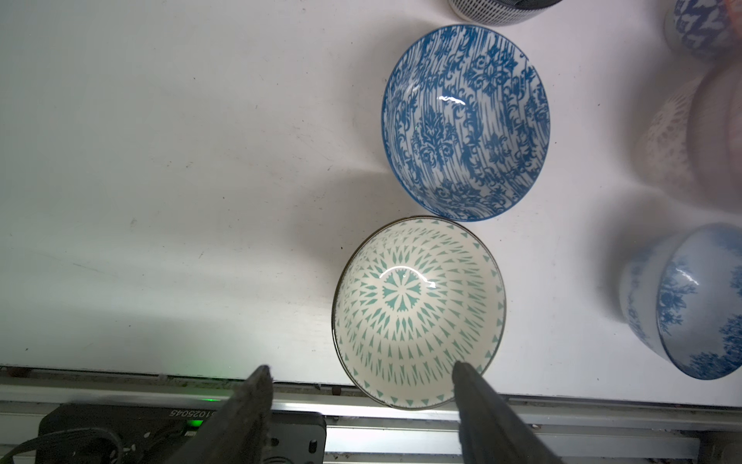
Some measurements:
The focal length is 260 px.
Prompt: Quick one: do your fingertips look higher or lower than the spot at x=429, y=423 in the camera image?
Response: In the camera image, the fingertips appear higher than the spot at x=429, y=423.

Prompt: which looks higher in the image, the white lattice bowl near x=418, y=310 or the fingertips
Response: In the image, the white lattice bowl near x=418, y=310 appears higher than the fingertips.

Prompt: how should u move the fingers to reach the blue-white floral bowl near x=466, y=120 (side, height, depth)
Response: Head 0.082 metres to the right, 0.066 metres up and 0.165 metres forward.

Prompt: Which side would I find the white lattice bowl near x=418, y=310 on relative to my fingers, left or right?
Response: Right, that's it.

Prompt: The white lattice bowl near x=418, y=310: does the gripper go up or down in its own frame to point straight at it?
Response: In the gripper's frame, pointing straight at the white lattice bowl near x=418, y=310 requires the gripper to move down.

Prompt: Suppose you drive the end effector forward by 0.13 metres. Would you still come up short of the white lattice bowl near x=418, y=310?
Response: Nope.

